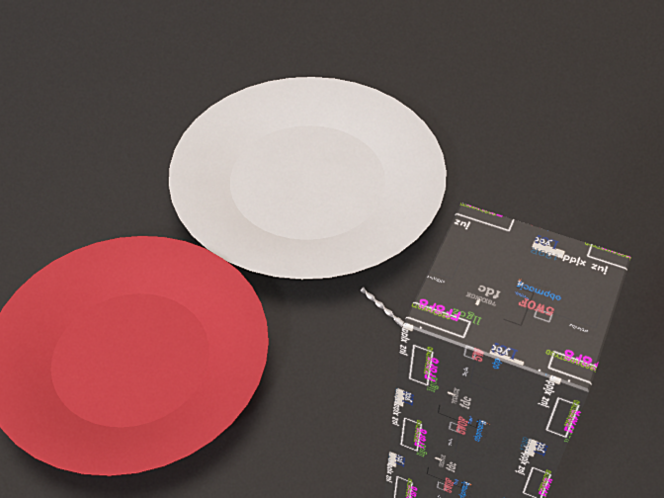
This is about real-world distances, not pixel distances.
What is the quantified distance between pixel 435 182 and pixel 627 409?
0.21 meters

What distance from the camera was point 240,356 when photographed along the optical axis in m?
0.60

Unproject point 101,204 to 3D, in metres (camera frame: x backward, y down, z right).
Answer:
(-0.701, -0.033, -0.170)

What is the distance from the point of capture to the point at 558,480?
56.4 centimetres

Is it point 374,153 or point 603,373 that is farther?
point 374,153

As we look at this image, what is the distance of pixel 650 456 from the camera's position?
57.4 centimetres

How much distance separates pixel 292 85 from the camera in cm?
76.1

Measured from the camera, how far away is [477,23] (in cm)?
83.5

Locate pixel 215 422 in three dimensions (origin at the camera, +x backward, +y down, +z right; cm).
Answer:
(-56.9, 10.4, -6.9)

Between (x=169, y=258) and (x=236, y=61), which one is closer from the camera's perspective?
(x=169, y=258)

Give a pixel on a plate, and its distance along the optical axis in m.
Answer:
(307, 178), 0.712 m

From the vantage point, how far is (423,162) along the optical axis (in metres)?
0.71

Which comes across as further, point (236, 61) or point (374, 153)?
point (236, 61)

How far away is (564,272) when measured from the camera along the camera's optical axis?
1.250ft

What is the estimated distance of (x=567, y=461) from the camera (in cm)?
57.2

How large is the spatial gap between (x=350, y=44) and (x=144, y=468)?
1.386ft

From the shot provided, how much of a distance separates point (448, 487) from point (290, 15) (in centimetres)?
51.5

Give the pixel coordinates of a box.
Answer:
(498, 359)

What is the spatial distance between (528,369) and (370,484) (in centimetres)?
23.5
